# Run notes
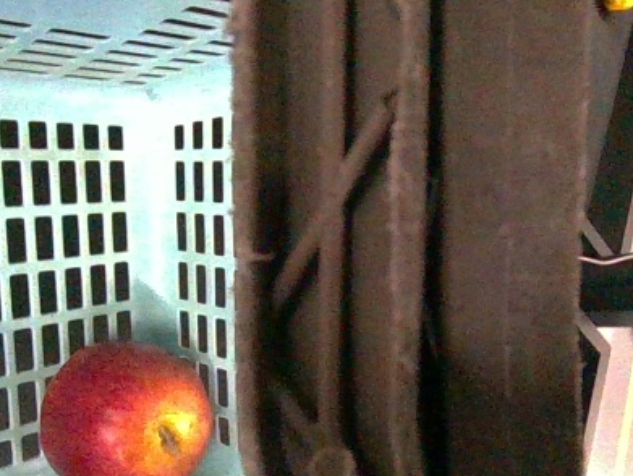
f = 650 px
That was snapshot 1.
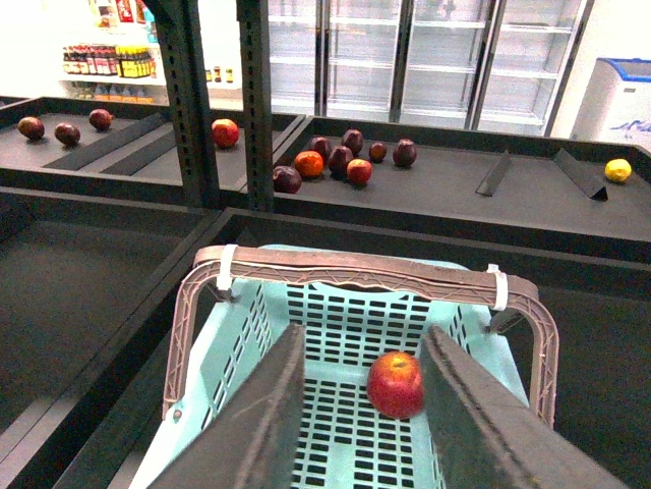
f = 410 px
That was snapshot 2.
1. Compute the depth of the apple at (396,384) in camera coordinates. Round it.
~51 cm
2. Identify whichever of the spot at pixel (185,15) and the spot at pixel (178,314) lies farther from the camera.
The spot at pixel (185,15)
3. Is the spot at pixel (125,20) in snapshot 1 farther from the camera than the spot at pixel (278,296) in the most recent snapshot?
No
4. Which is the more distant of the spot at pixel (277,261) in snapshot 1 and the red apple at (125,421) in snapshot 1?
The red apple at (125,421) in snapshot 1
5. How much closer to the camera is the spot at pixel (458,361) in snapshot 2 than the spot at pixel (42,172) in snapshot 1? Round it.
22 cm
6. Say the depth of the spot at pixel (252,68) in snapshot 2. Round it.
~74 cm
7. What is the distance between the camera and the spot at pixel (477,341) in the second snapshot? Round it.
~42 cm
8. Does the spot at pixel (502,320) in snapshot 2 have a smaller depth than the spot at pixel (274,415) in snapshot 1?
No
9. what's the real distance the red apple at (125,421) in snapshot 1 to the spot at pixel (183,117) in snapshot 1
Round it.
~14 cm
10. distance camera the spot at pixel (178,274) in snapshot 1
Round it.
~33 cm
